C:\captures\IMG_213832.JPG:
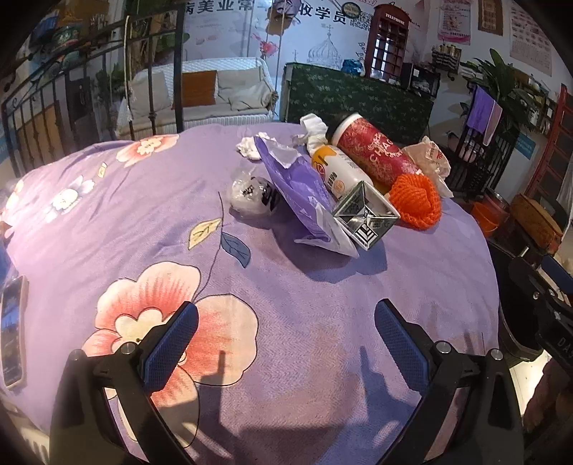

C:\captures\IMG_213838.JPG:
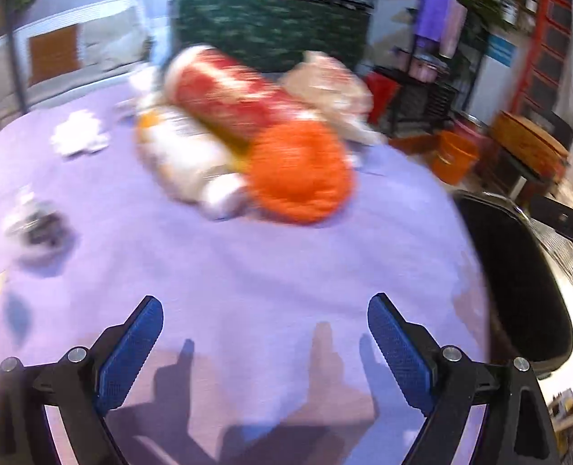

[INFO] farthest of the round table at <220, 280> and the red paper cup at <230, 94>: the red paper cup
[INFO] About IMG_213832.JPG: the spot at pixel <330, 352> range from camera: 6.0 in
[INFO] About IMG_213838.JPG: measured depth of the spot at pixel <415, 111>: 62.7 in
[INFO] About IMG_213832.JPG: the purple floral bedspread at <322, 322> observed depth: 6.7 in
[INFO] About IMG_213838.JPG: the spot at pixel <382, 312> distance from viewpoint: 4.0 in
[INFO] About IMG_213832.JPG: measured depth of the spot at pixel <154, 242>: 7.7 in
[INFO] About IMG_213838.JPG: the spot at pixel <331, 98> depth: 9.1 in
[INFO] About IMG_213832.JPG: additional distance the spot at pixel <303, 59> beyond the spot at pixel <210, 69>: 23.8 in
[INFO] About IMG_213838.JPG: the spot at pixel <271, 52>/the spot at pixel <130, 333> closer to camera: the spot at pixel <130, 333>
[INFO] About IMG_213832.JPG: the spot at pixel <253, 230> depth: 9.1 in
